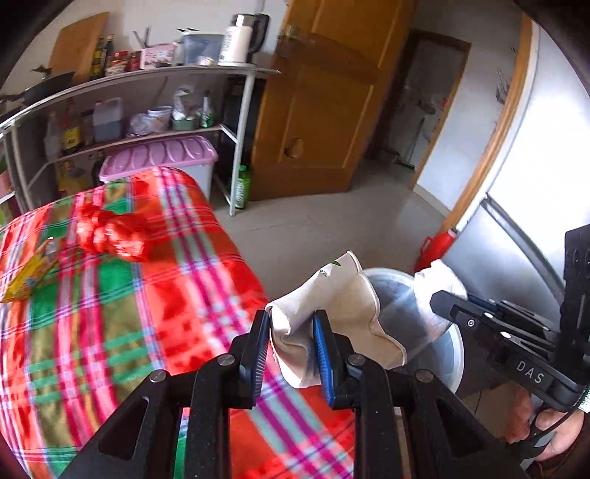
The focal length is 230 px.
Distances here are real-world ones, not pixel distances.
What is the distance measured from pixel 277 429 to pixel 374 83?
154.9 centimetres

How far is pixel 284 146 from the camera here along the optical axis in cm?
110.1

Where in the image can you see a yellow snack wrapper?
(26,276)

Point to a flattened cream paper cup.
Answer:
(332,317)

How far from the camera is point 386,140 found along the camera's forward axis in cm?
263.4

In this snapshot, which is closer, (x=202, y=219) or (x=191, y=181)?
(x=202, y=219)

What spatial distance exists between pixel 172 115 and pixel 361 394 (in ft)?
4.062

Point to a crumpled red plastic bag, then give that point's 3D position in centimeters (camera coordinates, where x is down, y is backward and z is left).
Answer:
(111, 235), at (-2.2, -17.6, 18.5)

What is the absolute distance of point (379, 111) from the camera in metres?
1.183

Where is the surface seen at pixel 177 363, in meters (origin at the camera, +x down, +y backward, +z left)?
(0.083, -0.149, 0.090)

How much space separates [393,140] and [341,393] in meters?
3.494

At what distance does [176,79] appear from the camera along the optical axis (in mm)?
789

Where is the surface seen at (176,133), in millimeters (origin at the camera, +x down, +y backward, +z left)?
(-610, -882, 566)

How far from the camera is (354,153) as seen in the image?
1.371m

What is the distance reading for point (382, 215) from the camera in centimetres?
156.4

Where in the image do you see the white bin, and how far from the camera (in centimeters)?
[455,353], 27.2 centimeters

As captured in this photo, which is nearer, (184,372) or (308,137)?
(184,372)

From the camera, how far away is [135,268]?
0.198 meters

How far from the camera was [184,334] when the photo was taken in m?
0.168

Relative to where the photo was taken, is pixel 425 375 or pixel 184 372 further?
pixel 184 372

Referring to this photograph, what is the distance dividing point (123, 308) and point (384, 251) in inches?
50.95
